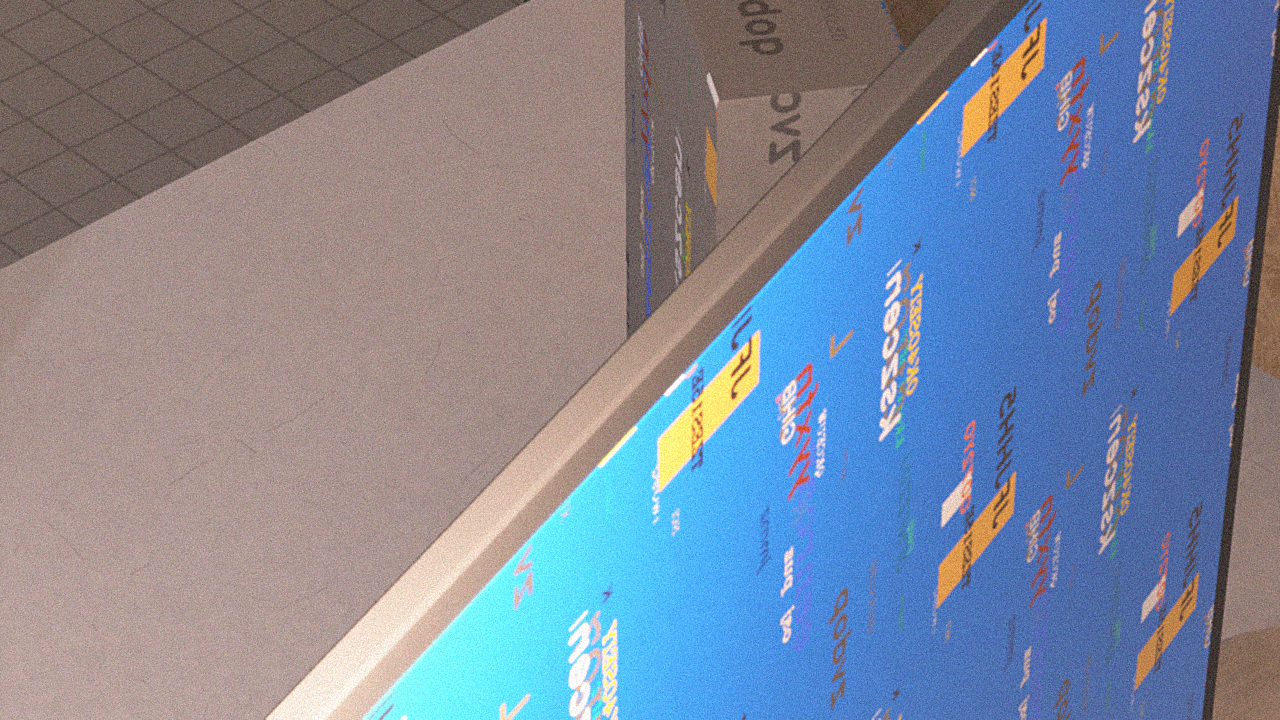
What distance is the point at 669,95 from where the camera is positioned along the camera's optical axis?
51.09 inches

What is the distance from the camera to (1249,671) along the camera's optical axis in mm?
1285

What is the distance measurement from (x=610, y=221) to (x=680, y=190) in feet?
0.75

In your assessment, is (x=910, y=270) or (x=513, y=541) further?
(x=910, y=270)

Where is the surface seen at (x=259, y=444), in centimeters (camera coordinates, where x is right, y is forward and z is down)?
(-12.8, 142.7, 2.9)

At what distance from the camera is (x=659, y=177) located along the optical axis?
1.34 meters

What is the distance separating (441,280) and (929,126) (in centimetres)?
73.2

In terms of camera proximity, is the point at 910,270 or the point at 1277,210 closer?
the point at 910,270

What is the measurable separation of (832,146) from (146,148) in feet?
7.86

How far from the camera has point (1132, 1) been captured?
85.5 centimetres

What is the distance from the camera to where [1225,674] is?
1284 millimetres

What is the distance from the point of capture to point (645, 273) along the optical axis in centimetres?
139.1

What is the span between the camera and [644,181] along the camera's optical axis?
137.0 cm

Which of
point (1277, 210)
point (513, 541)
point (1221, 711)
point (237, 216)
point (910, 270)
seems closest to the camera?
point (513, 541)

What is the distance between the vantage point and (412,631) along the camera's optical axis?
2.147 ft

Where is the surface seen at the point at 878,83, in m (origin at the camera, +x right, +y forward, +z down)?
(0.043, 0.768, -0.050)

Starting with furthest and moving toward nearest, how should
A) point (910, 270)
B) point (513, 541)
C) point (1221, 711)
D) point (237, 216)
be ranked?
1. point (237, 216)
2. point (1221, 711)
3. point (910, 270)
4. point (513, 541)

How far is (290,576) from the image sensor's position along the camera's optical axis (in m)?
1.37

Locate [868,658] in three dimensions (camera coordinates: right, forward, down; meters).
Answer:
(0.045, 0.841, 0.059)

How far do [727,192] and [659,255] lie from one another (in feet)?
0.41

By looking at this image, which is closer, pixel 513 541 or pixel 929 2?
pixel 513 541

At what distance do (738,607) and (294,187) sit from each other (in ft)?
2.60
